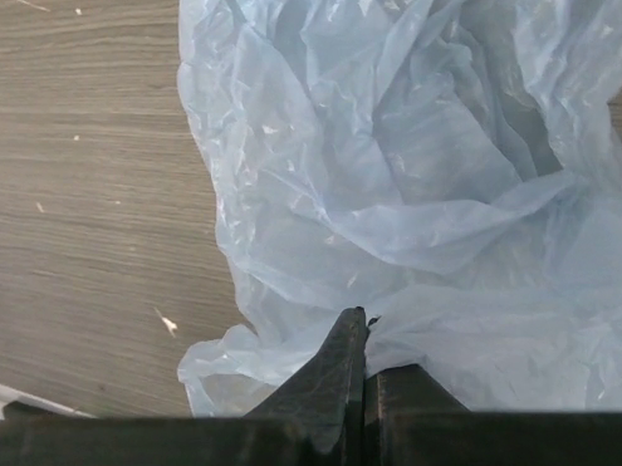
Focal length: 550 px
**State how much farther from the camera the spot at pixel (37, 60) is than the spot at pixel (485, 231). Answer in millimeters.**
approx. 184 millimeters

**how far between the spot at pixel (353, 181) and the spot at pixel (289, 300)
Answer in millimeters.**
approx. 50 millimeters

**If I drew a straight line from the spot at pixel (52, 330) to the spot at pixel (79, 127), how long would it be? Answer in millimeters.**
approx. 172 millimeters

